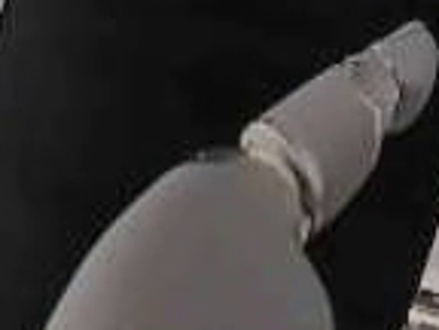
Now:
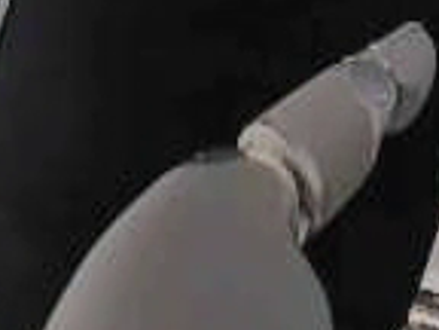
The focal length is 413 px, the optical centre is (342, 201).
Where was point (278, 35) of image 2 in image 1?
[281, 16]
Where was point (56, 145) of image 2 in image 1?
[59, 117]
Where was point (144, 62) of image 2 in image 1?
[149, 38]
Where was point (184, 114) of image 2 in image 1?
[187, 90]
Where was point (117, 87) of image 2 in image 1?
[121, 61]
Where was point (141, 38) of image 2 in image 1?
[146, 14]
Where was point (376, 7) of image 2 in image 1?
out of view
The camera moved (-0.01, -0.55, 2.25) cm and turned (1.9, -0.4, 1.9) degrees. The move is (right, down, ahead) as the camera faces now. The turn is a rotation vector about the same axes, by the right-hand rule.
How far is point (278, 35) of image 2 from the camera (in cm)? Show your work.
Match in image 1: (281, 16)
Lens distortion: too large to triangulate
Depth by eye ≈ 76.8 cm
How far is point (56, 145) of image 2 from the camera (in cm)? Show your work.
Match in image 1: (59, 117)
Lens distortion: too large to triangulate
Depth by eye ≈ 90.6 cm
